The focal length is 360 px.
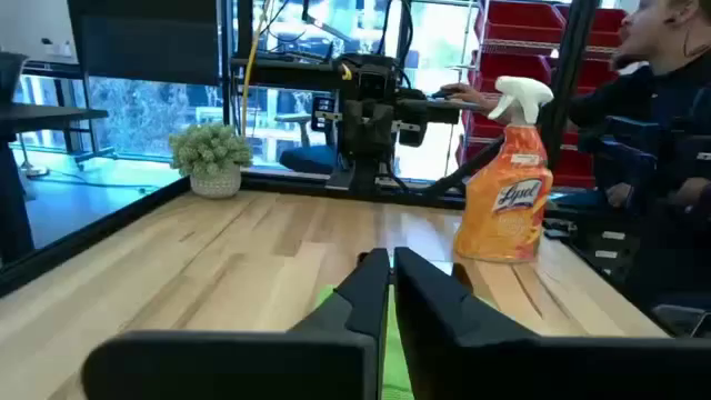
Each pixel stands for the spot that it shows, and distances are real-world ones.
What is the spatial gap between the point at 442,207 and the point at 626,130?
1.405 ft

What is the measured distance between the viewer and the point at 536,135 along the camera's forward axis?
19.88 inches

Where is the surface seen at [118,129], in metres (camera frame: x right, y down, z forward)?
(-2.045, -0.633, 3.027)

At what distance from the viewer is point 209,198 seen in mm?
724

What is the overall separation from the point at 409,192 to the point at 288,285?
407mm

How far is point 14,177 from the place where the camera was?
1.136 meters

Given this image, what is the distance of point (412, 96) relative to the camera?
23.87 inches

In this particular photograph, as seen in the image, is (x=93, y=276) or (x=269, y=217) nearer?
(x=93, y=276)

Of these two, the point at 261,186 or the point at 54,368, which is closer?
the point at 54,368

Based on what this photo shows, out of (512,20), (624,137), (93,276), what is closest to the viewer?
(93,276)

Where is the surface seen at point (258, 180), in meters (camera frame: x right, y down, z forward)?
(-0.223, -0.052, 0.797)

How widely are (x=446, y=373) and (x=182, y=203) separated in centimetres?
71.9

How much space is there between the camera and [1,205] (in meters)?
1.122

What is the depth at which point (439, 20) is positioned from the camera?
238.7 centimetres

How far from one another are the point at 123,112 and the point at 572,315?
348.3 centimetres

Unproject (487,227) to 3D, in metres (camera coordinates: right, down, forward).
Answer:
(0.189, 0.034, 0.531)

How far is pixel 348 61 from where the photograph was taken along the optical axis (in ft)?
1.985

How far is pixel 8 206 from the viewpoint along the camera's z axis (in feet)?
3.729

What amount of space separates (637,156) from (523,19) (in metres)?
1.061

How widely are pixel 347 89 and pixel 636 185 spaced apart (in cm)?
63.6

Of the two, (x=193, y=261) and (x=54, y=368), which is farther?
(x=193, y=261)

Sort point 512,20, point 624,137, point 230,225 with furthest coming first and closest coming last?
point 512,20, point 624,137, point 230,225

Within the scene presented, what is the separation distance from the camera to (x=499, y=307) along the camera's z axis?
44.1cm
